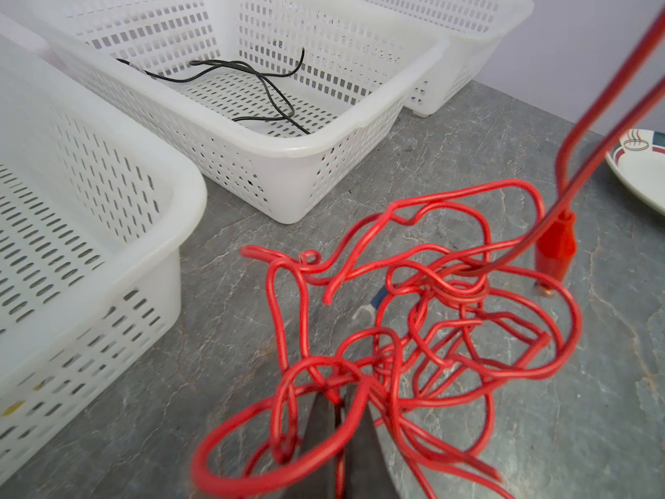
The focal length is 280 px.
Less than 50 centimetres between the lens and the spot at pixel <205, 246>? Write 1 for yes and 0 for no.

1

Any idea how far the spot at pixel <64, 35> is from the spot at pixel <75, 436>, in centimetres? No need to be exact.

26 centimetres

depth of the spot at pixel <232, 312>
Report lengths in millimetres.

204 millimetres

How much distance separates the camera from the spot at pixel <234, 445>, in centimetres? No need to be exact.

16 centimetres

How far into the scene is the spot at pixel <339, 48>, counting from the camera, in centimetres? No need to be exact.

34 centimetres

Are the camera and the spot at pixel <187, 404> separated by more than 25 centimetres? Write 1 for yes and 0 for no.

0

